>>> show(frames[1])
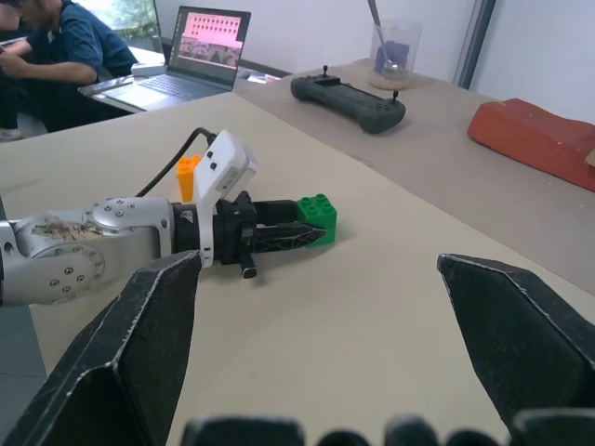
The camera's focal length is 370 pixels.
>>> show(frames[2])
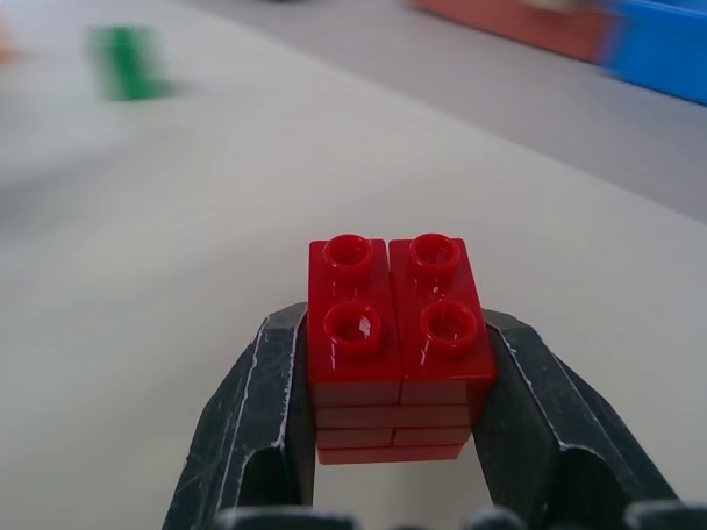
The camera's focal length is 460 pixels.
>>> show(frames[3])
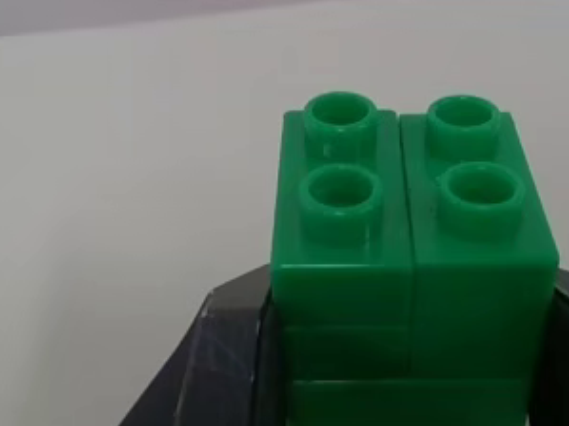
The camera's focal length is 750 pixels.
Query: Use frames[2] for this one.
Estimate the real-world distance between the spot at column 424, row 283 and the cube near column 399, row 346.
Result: 14 millimetres.
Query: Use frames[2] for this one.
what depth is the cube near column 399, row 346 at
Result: 74 millimetres.
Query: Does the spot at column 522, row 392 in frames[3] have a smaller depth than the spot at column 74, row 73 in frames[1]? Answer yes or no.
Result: Yes.
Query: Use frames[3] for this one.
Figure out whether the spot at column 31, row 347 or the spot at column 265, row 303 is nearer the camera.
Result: The spot at column 265, row 303.
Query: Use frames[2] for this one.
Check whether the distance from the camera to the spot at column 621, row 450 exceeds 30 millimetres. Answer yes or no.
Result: Yes.
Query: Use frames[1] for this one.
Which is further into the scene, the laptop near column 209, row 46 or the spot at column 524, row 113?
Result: The laptop near column 209, row 46.
